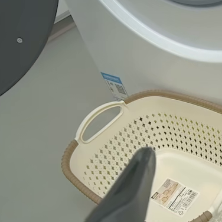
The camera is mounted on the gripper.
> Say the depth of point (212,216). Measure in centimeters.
about 31.8 centimeters
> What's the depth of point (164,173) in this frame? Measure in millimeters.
about 564 millimeters
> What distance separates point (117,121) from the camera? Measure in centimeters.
about 55.8 centimeters
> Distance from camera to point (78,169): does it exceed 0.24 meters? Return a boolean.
true
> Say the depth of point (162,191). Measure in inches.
about 20.9 inches
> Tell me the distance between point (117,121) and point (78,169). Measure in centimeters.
about 11.7 centimeters
